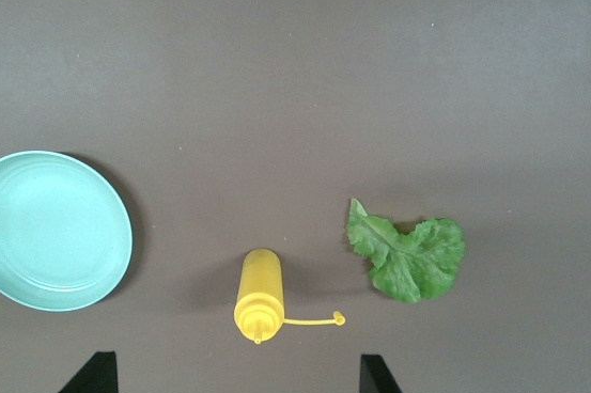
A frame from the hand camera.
The lateral correction needed for the mint-green plate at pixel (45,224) is to the left.
Only counting the approach direction, the mint-green plate is forward of the fingertip plane by 34.3 centimeters.
In the photo, the green lettuce leaf is found to the right of the gripper.
To line the gripper up with the yellow squeeze bottle, it needs to move 0.3 centimeters right.
